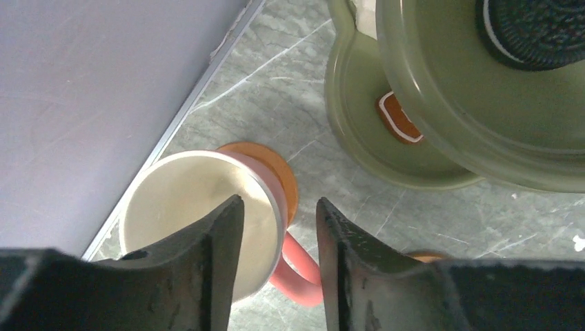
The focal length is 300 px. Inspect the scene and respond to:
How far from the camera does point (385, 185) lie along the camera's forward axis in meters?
0.246

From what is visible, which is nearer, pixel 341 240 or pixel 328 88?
pixel 341 240

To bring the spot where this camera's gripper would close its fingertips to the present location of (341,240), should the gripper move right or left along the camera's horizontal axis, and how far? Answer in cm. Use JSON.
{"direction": "right", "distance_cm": 2.1}

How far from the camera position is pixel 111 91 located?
0.196 m

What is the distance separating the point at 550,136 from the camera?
109 millimetres

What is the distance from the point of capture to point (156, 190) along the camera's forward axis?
0.158 m

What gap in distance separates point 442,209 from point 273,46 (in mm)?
195

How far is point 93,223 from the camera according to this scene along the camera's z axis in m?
0.264

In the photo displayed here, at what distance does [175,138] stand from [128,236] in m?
0.128

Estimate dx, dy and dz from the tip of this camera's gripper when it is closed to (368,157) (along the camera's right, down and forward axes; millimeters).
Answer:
(66, -25, 84)

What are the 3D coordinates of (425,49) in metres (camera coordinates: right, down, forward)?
(0.049, -0.043, 0.108)

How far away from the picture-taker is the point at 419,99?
109mm

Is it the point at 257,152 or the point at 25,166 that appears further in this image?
the point at 257,152

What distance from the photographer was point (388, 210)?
24.7 centimetres

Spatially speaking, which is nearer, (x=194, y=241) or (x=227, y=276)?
(x=194, y=241)

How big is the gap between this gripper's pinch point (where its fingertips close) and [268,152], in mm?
103

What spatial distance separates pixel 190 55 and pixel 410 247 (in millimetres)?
242

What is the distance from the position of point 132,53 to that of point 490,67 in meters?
0.198

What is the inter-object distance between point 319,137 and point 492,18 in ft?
0.501

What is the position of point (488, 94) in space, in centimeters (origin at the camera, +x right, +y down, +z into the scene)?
(7.4, -2.7, 11.1)

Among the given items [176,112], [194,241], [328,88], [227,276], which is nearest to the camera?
[194,241]

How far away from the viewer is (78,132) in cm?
19.4

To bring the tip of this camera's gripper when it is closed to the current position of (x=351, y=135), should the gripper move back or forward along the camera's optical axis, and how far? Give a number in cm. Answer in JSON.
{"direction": "forward", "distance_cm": 8.4}

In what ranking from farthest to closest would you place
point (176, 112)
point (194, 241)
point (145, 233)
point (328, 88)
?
point (176, 112) > point (328, 88) > point (145, 233) > point (194, 241)

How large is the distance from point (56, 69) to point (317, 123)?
0.567 feet

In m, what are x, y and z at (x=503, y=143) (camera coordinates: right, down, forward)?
(0.078, -0.009, 0.108)

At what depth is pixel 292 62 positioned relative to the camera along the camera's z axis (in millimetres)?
247
